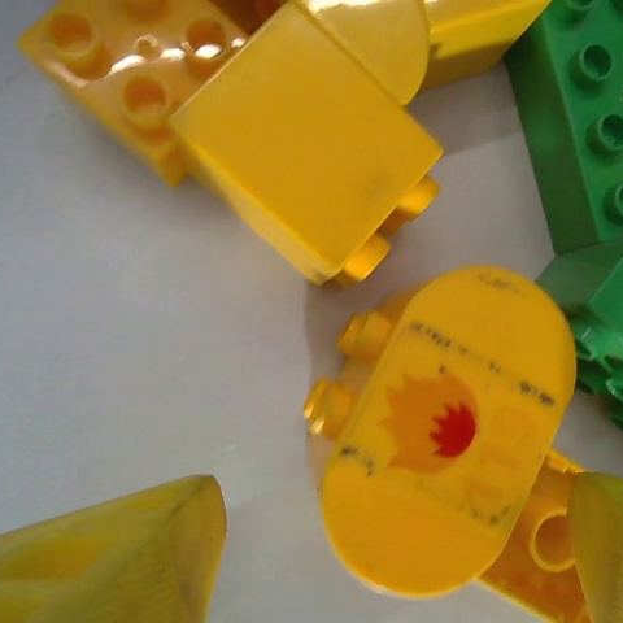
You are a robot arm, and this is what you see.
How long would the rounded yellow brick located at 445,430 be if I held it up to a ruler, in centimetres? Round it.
6
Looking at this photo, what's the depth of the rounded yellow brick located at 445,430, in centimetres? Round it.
9
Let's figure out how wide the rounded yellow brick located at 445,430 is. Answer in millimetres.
40
